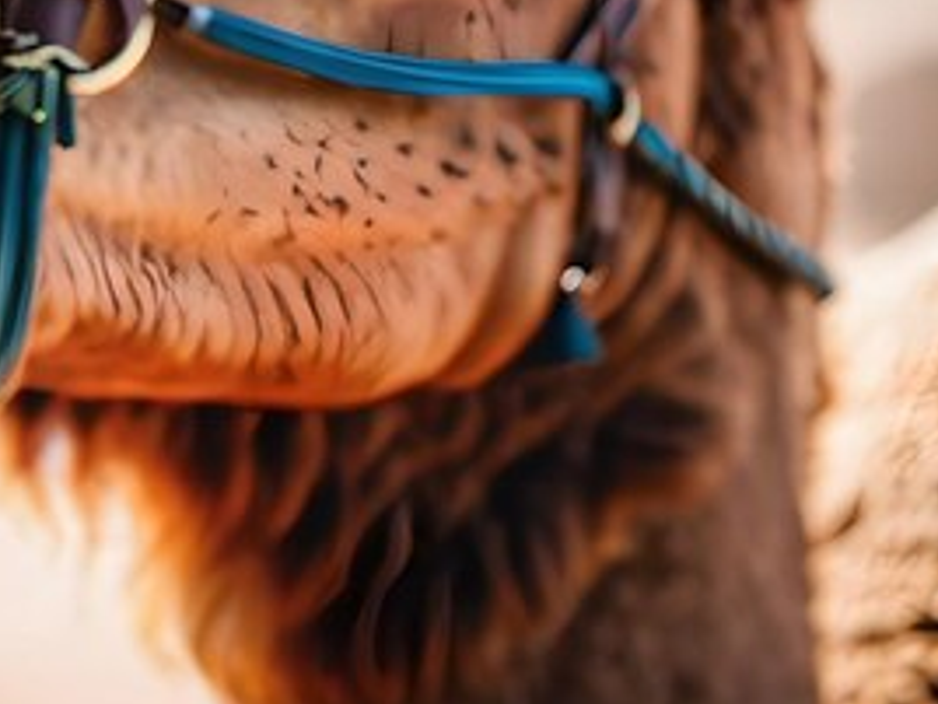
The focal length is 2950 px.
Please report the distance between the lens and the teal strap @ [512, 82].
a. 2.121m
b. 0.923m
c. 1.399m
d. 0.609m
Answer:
b
